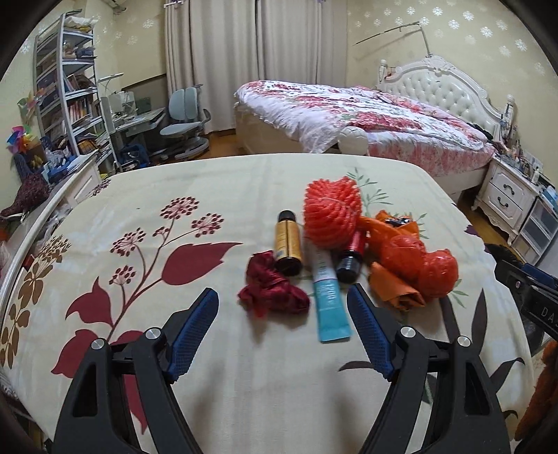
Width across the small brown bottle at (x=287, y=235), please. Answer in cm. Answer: About 2.2 cm, judging by the image.
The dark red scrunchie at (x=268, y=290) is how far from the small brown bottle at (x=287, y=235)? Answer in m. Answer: It comes to 0.058 m.
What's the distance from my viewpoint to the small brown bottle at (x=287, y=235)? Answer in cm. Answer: About 19.1 cm from the camera.
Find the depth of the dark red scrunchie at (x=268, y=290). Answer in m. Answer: Close to 0.152 m.
